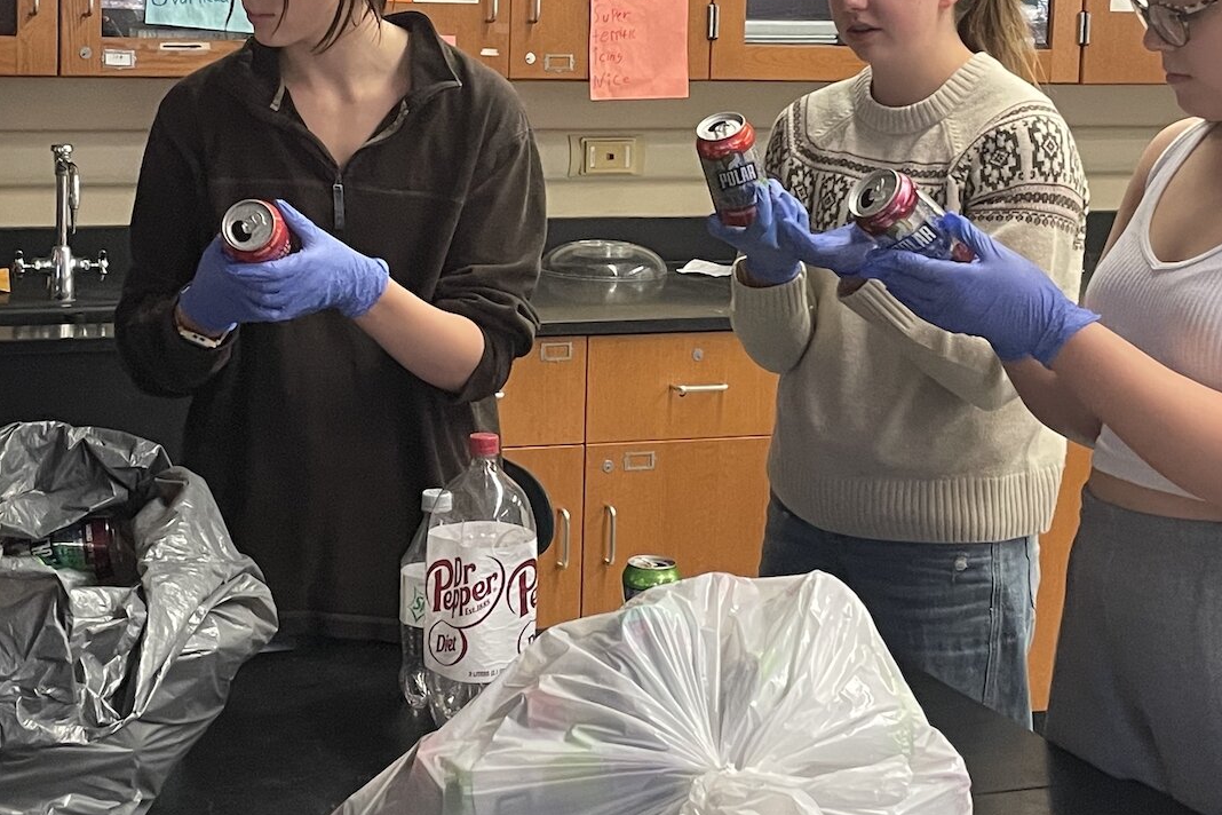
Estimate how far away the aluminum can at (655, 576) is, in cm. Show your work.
Edge pixels: (621, 588), (677, 566)
Real span ≈ 4.3 cm
Apparent span = sqrt((677 - 621)^2 + (588 - 566)^2) = 60 px
Focal length ≈ 1740 px
Depth = focal length * real span / apparent span = 1740 * 4.3 / 60 = 124.7 cm
